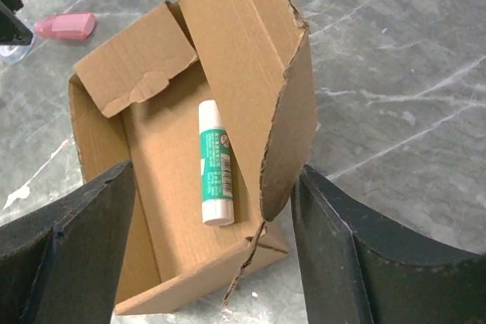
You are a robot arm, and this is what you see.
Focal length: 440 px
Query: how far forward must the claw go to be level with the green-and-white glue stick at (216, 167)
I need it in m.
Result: 0.072
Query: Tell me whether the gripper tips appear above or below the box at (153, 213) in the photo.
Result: above
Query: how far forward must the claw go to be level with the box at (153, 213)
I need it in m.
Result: 0.067
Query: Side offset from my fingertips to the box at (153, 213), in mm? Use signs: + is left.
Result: 49
